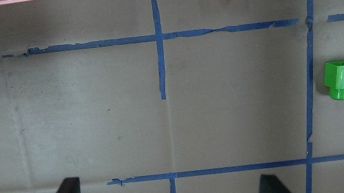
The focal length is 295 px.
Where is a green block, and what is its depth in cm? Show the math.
Location: (336, 80)
Endpoints: (335, 61), (335, 99)
Span in pixels = 99 - 61 = 38 px
Physical span ~ 6.0 cm
Distance = focal length * physical span / span in pixels = 295 * 6.0 / 38 = 46.6 cm
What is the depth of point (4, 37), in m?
0.462
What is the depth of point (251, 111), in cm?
49.0
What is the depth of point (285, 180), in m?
0.517
